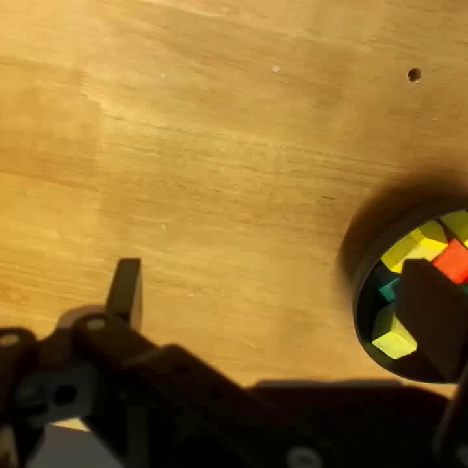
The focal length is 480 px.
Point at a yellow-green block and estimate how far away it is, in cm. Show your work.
Position in the image: (393, 340)
Edges: (377, 314), (402, 356)
Size in the image = √((402 − 377)² + (356 − 314)²) = 49 px
Physical size ≈ 4.0 cm
Distance = focal length × physical size ÷ size in the image = 480 × 4.0 ÷ 49 = 39.2 cm
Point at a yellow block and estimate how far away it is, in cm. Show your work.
Position in the image: (422, 244)
Edges: (387, 266), (444, 232)
Size in the image = √((444 − 387)² + (266 − 232)²) = 66 px
Physical size ≈ 5.0 cm
Distance = focal length × physical size ÷ size in the image = 480 × 5.0 ÷ 66 = 36.4 cm
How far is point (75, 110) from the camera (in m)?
0.378
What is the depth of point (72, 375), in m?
0.111
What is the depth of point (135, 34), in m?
0.349
